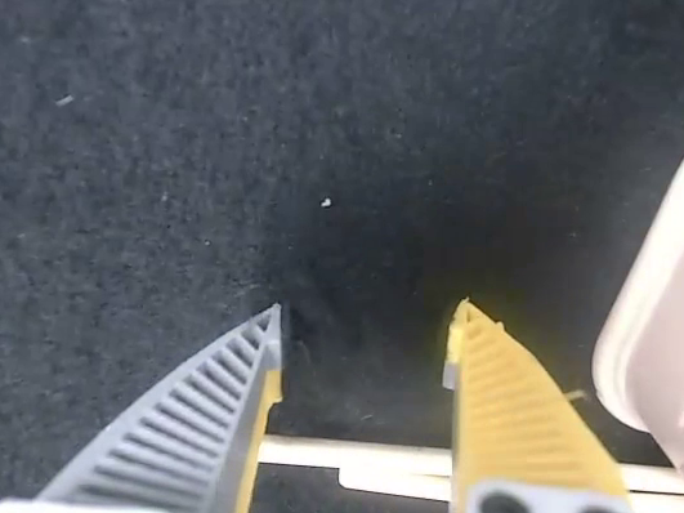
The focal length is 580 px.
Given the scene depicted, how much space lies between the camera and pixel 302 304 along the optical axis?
0.424 ft

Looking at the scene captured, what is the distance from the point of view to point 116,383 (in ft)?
0.45

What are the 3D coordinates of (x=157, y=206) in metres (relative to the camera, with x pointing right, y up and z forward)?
(-0.038, 0.010, 0.122)

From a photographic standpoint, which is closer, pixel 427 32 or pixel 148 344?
pixel 427 32

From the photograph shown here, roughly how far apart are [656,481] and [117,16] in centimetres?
15.2

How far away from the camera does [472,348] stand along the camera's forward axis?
0.11 m

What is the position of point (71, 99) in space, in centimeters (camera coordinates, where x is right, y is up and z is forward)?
(-5.3, 3.0, 11.4)

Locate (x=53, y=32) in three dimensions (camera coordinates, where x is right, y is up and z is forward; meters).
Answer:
(-0.054, 0.042, 0.110)

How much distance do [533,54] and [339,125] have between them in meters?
0.04

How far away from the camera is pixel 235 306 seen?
0.13 meters

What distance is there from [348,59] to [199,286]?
5.7 centimetres

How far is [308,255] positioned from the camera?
12.5 cm

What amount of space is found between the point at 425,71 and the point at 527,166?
1.11 inches

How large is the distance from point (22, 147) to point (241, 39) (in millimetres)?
50

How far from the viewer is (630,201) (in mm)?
119

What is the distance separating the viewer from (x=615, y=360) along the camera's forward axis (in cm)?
12.7

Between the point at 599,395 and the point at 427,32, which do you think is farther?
the point at 599,395

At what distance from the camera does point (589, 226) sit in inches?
4.77

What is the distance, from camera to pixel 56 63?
112 mm

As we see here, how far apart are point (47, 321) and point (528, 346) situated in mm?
107
